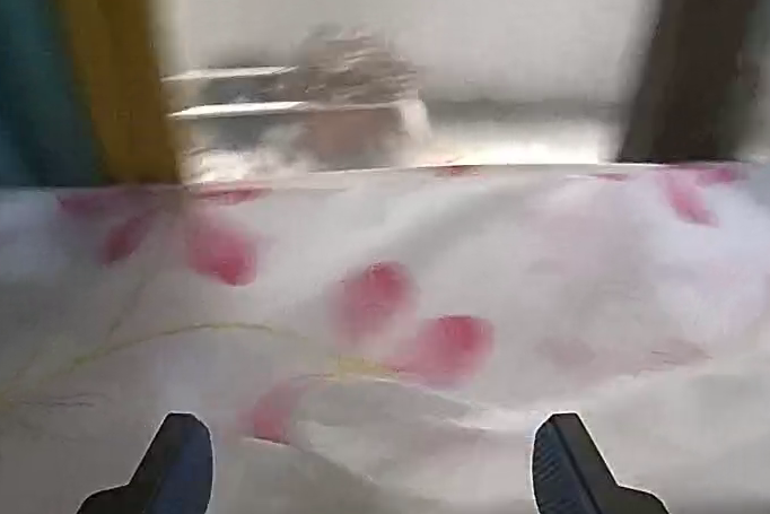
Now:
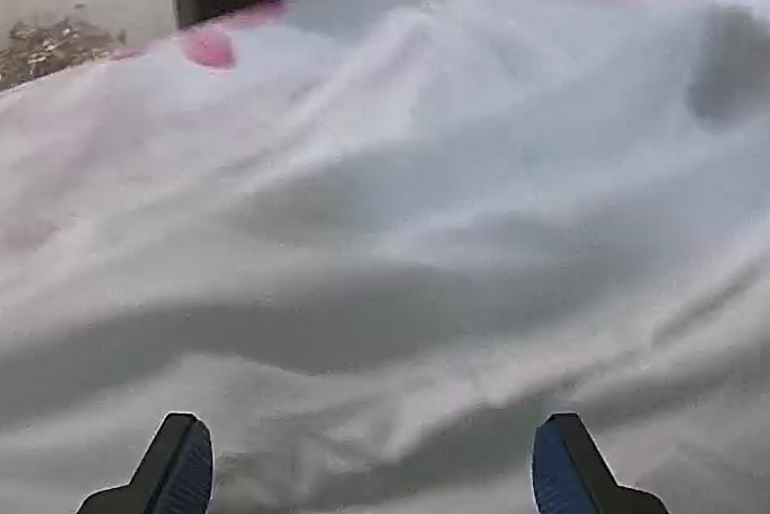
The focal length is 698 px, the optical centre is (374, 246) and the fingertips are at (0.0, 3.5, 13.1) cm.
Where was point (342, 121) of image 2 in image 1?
out of view
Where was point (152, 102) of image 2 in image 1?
[650, 243]
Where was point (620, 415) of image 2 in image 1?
out of view
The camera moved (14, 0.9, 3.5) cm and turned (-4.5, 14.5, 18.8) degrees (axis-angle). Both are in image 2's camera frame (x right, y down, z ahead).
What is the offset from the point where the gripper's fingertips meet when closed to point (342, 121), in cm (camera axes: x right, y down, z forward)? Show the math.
Same point in image 1: out of view, so can't triangulate
Estimated depth ≈ 22.1 cm
Right of the camera = (x − centre x) × depth ÷ focal length = (342 − 374) × 22.1 ÷ 698 = -1.0 cm
Down from the camera = (y − centre y) × depth ÷ focal length = (121 − 246) × 22.1 ÷ 698 = -4.0 cm
From the fingertips = (right, down, depth) − fingertips = (-1.0, -4.0, 22.1) − (0.0, 3.5, 13.1) = (-1.0, -7.5, 9.0) cm
Between the fingers? no
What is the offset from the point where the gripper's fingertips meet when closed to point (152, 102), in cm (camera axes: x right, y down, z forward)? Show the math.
Same point in image 1: (650, 243)
Lens distortion: too large to triangulate
Estimated depth ≈ 30.2 cm
Right of the camera ≈ -10.1 cm
Down from the camera ≈ -6.6 cm
From the fingertips = (right, down, depth) − fingertips = (-10.1, -6.6, 30.2) − (0.0, 3.5, 13.1) = (-10.1, -10.1, 17.1) cm
Between the fingers? no
